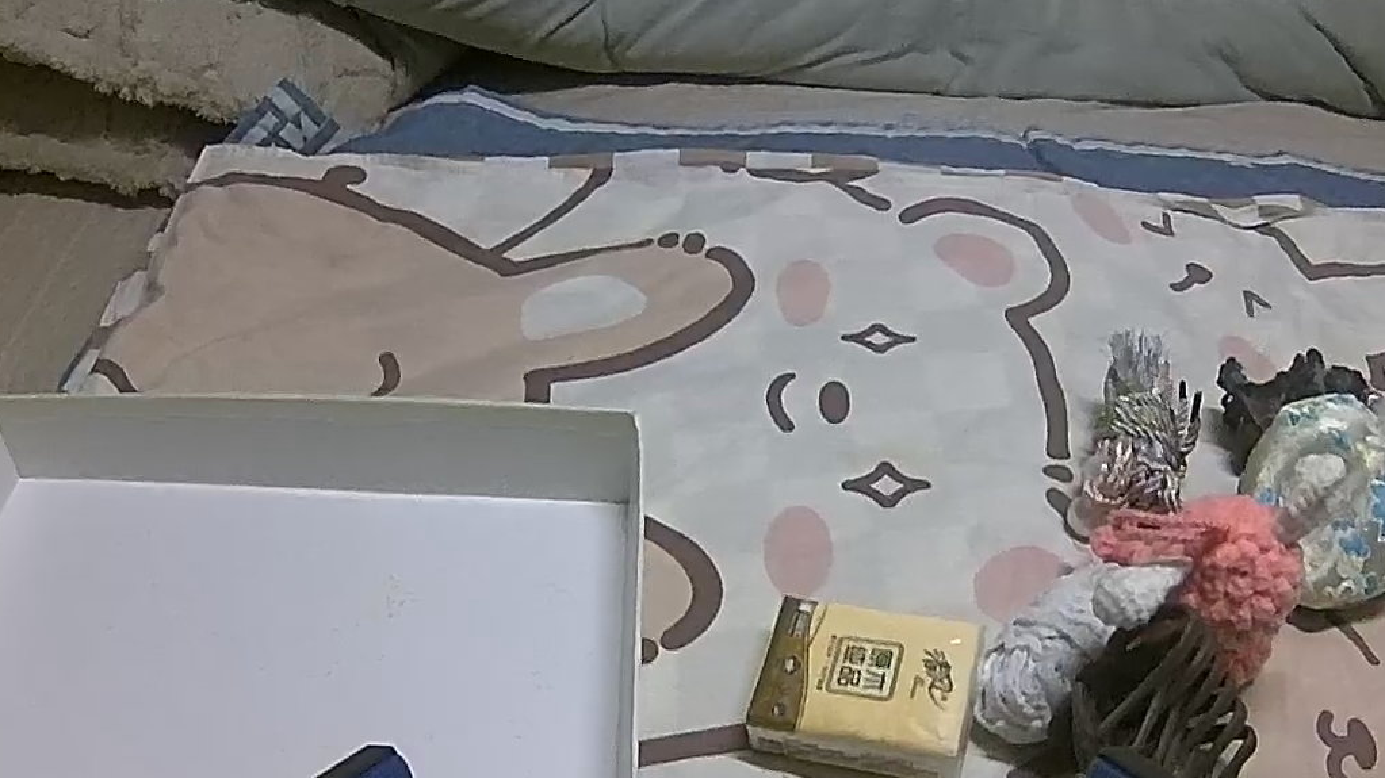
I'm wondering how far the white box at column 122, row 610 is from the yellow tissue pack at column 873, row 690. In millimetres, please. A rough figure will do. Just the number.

302

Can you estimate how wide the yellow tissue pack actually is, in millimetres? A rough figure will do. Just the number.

72

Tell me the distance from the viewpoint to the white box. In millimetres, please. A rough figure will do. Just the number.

365

